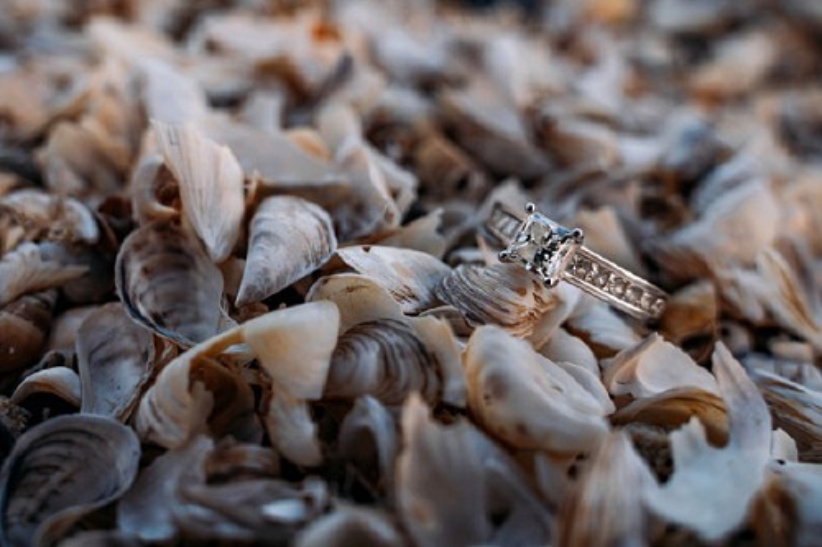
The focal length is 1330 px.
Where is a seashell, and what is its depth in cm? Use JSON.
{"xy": [719, 470], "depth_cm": 11.7}
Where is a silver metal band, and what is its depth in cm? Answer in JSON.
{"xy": [591, 273], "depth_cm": 13.8}
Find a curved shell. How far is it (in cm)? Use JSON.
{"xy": [530, 396], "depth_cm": 11.6}
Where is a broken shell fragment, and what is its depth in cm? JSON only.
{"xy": [285, 245], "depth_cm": 13.2}
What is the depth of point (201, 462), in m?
0.11
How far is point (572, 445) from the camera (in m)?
0.12
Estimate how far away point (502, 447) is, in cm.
11.8
